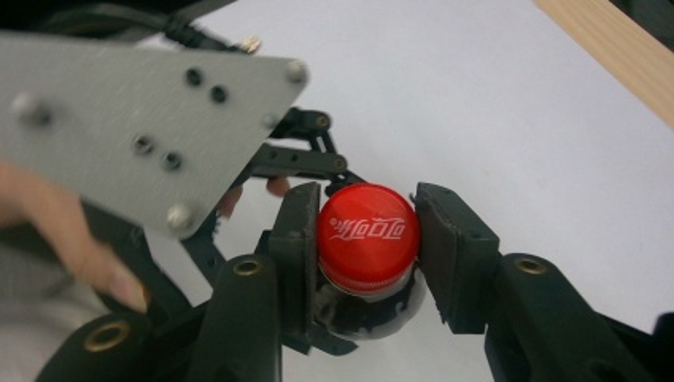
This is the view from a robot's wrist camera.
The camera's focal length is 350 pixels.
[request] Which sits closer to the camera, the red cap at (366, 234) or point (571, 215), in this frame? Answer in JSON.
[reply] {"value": "red cap at (366, 234)"}
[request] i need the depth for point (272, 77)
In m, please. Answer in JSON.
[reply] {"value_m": 0.106}
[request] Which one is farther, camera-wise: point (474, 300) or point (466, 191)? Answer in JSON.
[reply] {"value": "point (466, 191)"}
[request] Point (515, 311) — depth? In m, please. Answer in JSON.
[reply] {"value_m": 0.062}
